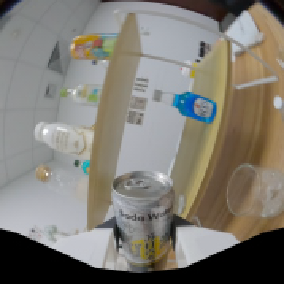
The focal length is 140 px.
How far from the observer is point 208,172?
188mm

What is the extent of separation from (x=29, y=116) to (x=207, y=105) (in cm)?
205.1

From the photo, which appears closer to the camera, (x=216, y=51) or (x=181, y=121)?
(x=216, y=51)

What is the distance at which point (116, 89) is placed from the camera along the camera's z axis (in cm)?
20.5

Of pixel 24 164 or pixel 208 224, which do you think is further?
pixel 24 164

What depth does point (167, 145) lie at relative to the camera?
205.6 centimetres

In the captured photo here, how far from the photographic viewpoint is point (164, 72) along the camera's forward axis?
187.2cm

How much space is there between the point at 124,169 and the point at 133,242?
2.103 metres

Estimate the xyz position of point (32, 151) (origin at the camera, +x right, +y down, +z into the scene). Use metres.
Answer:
(-1.632, 0.120, 1.585)

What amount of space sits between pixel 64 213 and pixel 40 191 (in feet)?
1.591

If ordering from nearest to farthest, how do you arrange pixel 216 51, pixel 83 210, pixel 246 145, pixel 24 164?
1. pixel 216 51
2. pixel 246 145
3. pixel 83 210
4. pixel 24 164

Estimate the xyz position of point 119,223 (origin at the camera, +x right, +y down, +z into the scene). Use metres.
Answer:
(-0.018, 0.065, 0.097)

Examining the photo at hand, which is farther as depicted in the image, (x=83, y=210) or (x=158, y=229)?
(x=83, y=210)

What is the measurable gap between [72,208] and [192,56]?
266.6cm

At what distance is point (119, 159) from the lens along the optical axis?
212.7 cm

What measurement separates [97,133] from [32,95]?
192.5cm

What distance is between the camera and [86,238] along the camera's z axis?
0.248 ft

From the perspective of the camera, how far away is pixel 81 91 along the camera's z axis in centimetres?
19.9

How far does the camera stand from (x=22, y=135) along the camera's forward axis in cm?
133.3

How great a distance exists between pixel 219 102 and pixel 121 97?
0.174m

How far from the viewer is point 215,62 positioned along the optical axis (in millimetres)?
206

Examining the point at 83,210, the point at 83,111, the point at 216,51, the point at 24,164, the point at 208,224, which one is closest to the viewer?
the point at 216,51

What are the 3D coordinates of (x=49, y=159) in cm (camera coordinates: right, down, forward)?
(-164.9, 29.5, 207.9)
